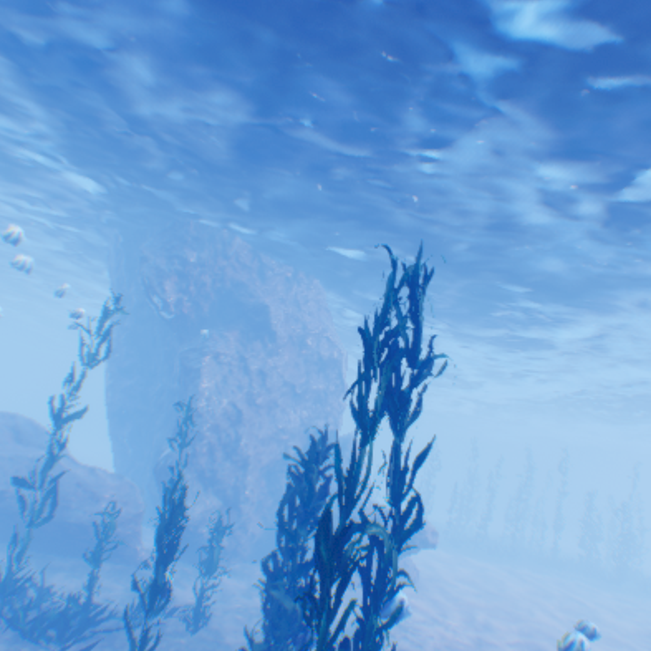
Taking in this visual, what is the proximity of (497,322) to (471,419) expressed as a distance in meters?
49.4

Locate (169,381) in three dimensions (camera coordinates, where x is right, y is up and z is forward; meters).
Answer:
(-6.64, -2.47, 23.94)

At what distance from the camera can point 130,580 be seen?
16524 mm

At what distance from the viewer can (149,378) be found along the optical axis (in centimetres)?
2539

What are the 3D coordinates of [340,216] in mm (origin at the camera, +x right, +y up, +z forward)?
(621, 3811, 18546)

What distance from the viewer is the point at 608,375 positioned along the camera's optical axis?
3156 centimetres

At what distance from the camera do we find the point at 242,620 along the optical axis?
14825mm

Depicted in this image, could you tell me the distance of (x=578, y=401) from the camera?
42188mm

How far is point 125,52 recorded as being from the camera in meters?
12.8

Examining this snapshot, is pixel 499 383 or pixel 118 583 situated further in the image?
pixel 499 383

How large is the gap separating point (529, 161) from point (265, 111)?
22.1ft

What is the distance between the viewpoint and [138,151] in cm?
1751

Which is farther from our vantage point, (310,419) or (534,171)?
(310,419)

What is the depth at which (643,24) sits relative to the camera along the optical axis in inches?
333

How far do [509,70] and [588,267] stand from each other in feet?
32.3

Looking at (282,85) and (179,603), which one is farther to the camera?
(179,603)

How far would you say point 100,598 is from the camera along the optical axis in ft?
47.9

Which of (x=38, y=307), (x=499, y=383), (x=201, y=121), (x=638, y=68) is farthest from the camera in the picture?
(x=38, y=307)

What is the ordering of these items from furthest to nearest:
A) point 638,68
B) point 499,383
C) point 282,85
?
point 499,383 > point 282,85 > point 638,68

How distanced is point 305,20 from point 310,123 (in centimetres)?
333

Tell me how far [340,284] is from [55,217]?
534 inches

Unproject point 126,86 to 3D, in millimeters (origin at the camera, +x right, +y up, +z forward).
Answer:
(-4977, 6093, 14166)

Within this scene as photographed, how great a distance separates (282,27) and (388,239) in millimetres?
9705
